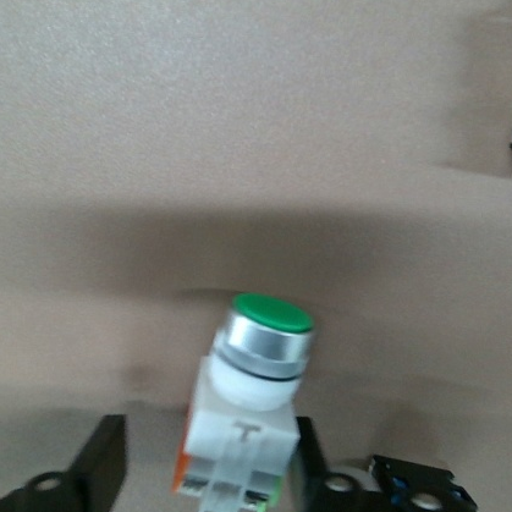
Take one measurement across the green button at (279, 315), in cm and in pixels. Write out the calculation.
Actual size ≈ 2.4 cm
Edges: (233, 300), (312, 326)
Apparent size = sqrt((312 - 233)^2 + (326 - 300)^2) = 83 px
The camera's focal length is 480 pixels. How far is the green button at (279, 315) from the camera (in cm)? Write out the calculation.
Depth = focal length * actual size / apparent size = 480 * 2.4 / 83 = 13.9 cm
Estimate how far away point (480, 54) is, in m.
0.14
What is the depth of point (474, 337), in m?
0.16
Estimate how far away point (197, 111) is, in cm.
13.6
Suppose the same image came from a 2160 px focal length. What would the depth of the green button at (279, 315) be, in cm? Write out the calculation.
Depth = focal length * actual size / apparent size = 2160 * 2.4 / 83 = 62.5 cm
